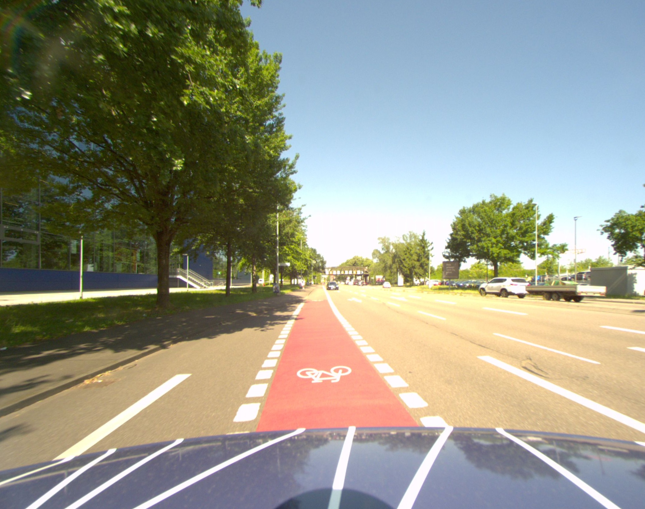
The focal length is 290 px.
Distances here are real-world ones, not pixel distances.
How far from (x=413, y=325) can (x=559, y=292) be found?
48.0 feet

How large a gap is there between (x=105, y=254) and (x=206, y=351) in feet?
162

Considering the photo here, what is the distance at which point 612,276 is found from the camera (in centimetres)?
2424

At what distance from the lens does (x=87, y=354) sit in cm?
698

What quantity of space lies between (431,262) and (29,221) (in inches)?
2590

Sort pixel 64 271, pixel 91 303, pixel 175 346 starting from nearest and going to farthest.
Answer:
pixel 175 346, pixel 91 303, pixel 64 271

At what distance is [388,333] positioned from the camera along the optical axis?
854 centimetres

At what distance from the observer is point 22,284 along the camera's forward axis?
23338mm

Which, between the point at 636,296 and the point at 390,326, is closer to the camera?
the point at 390,326

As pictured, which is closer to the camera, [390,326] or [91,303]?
[390,326]

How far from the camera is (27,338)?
337 inches

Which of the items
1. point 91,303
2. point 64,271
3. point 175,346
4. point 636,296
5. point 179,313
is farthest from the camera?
point 64,271

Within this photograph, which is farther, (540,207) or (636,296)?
(540,207)

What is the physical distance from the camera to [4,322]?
1102cm

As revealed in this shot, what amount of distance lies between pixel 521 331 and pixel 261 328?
862cm

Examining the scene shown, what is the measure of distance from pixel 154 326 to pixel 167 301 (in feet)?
13.8

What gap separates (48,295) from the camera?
72.7 ft

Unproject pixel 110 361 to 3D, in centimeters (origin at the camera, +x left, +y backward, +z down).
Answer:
(437, -633, 228)

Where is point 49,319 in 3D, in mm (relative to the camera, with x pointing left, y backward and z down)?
(10158, -11838, 2515)

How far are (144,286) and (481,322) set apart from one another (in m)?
39.3

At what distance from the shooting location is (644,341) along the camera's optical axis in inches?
236

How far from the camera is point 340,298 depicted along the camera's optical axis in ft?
84.0

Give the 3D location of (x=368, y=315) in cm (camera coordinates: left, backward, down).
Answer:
(-225, -1314, 289)
